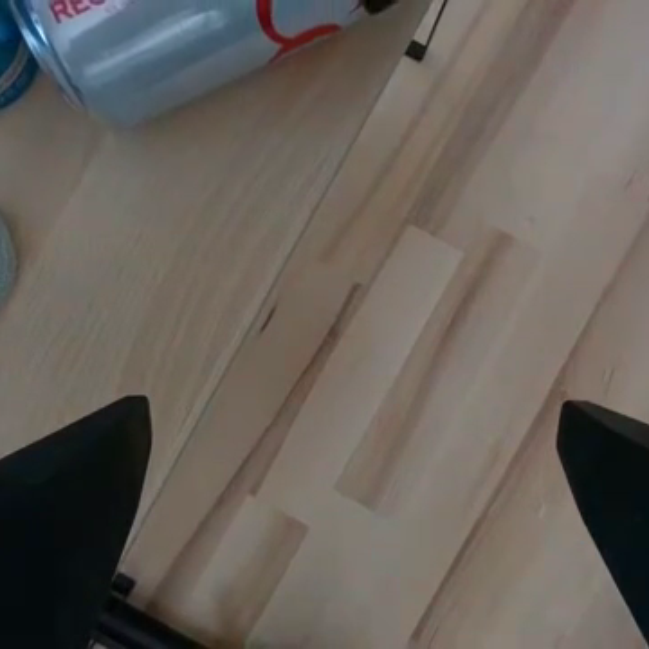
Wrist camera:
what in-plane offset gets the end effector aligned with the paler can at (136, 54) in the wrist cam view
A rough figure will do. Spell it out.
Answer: left by seven centimetres and up by seven centimetres
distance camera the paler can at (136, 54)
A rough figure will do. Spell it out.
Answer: nineteen centimetres
